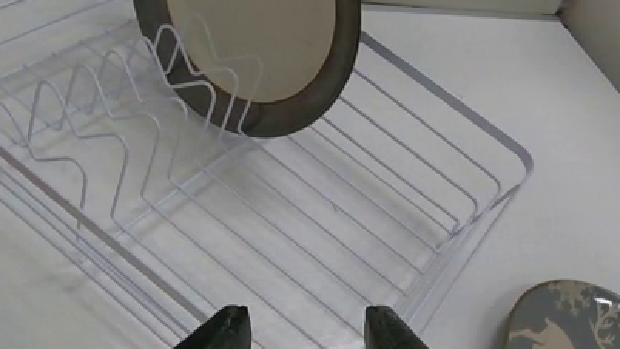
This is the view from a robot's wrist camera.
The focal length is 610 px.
keeping the gripper still, which horizontal direction in the frame should the dish rack at x=37, y=87 go to line up with it?
Right.
Would a 80 cm advance along the gripper axis move the fingertips beyond the level of the dish rack at x=37, y=87?
Yes.
